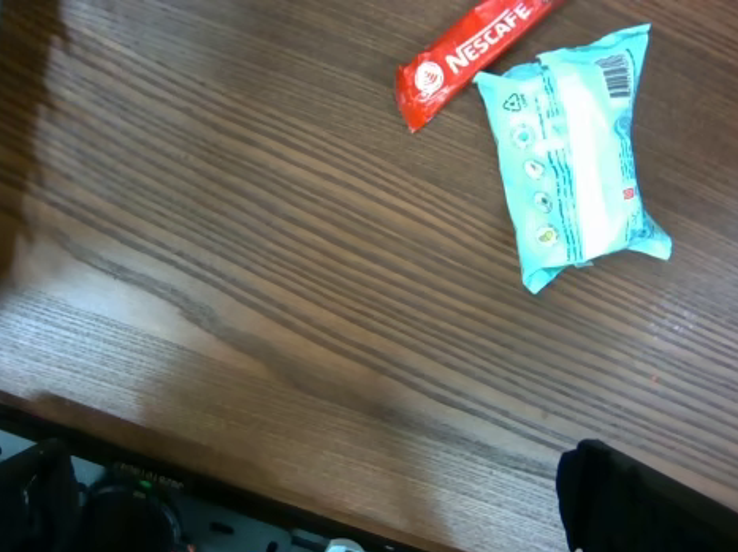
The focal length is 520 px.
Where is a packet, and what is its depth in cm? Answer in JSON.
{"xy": [561, 97], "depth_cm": 24.5}
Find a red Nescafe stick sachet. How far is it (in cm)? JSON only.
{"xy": [441, 71], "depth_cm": 26.8}
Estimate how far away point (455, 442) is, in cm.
34.0
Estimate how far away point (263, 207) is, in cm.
29.8
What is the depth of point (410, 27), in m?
0.27
